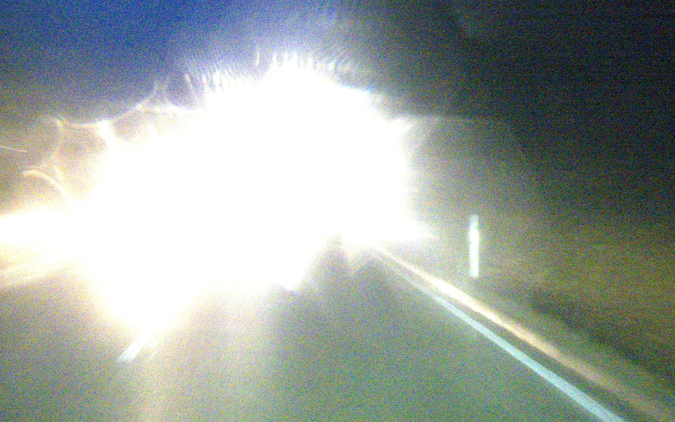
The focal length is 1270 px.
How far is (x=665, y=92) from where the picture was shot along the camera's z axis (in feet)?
66.3

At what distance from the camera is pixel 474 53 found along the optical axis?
4054 cm

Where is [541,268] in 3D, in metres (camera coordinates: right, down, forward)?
(3.18, 0.89, 19.94)

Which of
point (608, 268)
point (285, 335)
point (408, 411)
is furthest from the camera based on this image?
point (608, 268)

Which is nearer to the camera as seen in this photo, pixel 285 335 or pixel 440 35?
pixel 285 335

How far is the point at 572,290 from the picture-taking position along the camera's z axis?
17.7 meters

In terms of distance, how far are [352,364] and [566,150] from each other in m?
19.2

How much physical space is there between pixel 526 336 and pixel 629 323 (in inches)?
68.7

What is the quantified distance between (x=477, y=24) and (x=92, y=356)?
2992cm

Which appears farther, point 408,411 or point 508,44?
point 508,44

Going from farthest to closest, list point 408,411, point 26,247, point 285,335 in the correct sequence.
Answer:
1. point 26,247
2. point 285,335
3. point 408,411

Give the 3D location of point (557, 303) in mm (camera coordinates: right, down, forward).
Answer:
(2807, 1175, 16239)

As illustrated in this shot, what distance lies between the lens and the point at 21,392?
363 inches

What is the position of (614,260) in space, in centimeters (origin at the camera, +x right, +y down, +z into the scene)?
(384, 68, 1767)

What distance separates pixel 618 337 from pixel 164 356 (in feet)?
14.5

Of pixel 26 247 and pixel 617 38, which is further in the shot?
pixel 26 247

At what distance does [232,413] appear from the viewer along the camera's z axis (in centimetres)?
861

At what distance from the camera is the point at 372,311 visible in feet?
51.6

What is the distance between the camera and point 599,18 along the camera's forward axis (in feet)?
80.7

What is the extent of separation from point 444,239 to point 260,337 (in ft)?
65.3

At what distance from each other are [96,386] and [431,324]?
5641 millimetres

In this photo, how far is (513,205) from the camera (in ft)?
98.3

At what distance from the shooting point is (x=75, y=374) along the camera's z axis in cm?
1045
